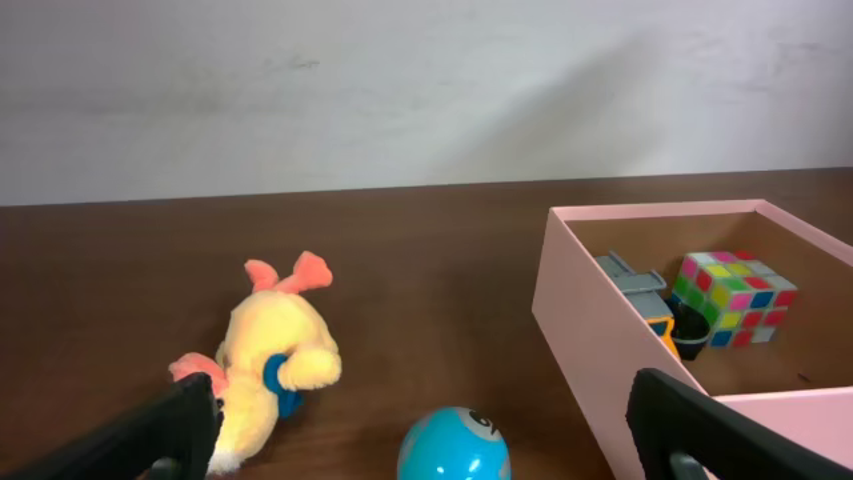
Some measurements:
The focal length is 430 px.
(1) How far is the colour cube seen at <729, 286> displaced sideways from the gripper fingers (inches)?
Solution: 9.1 to the right
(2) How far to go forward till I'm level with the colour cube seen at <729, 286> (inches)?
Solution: 8.3
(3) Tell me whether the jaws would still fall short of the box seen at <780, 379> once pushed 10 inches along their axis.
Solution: no
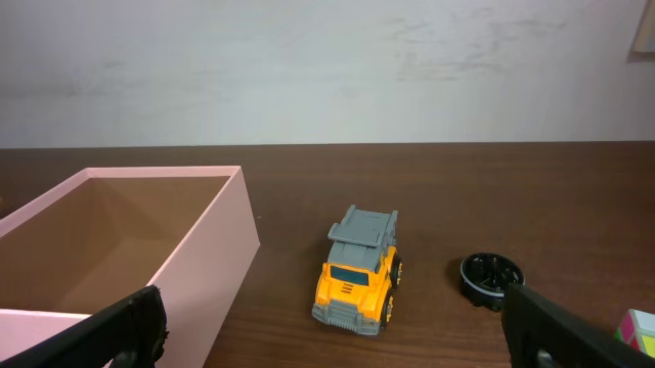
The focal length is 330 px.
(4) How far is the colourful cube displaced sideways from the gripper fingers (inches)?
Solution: 7.5 to the right
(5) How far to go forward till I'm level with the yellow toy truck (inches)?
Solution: 5.4
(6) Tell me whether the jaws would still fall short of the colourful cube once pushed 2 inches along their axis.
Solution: yes
